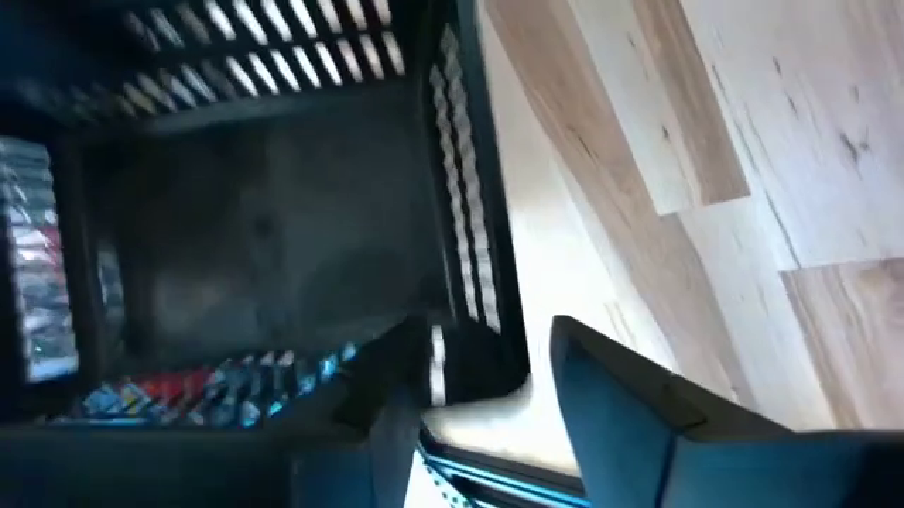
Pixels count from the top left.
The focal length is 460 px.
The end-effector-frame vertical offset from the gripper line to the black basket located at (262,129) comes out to 3.8 centimeters up.
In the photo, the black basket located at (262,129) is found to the left of the gripper.
